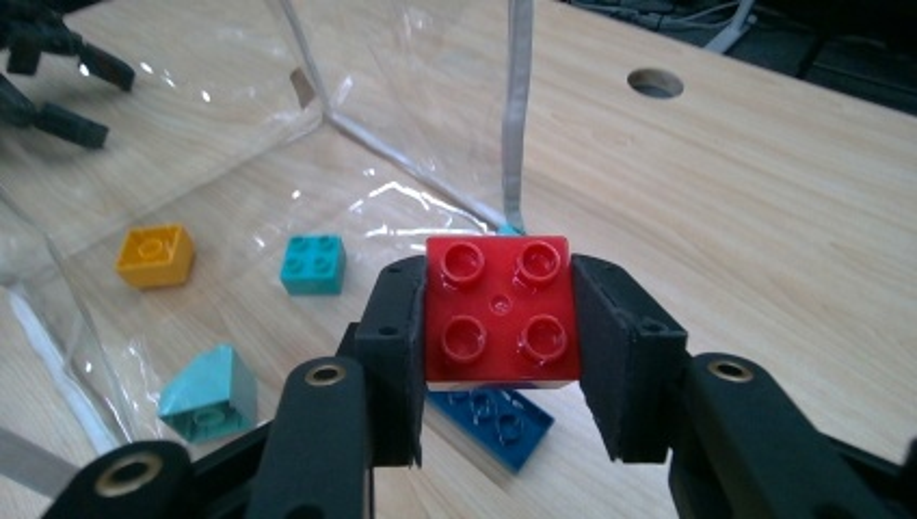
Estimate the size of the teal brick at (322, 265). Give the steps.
True size ≈ 3.4 cm
Edges: (284, 265), (344, 265)
Apparent size = 344 - 284 = 60 px
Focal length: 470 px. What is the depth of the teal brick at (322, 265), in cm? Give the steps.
Depth = focal length · true size / apparent size = 470 · 3.4 / 60 = 26.6 cm
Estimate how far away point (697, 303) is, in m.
0.28
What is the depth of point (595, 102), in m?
0.40
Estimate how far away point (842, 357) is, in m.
0.26
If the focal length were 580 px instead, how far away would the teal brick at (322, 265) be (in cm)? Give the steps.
Depth = focal length · true size / apparent size = 580 · 3.4 / 60 = 32.9 cm
